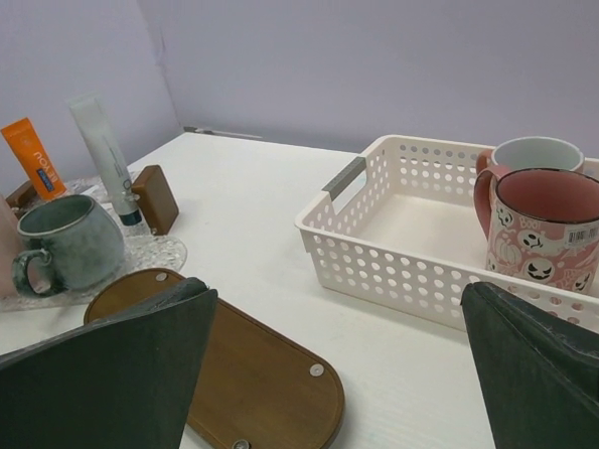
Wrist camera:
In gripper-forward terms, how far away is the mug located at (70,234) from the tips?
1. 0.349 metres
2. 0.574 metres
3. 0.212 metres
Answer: 3.
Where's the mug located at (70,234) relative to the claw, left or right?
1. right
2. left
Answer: 2.
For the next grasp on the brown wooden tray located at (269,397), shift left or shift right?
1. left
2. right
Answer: 1.
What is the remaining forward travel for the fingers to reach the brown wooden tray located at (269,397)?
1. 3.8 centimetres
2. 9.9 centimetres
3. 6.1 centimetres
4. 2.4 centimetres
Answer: 1.
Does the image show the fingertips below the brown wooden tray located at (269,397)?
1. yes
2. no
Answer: 2.
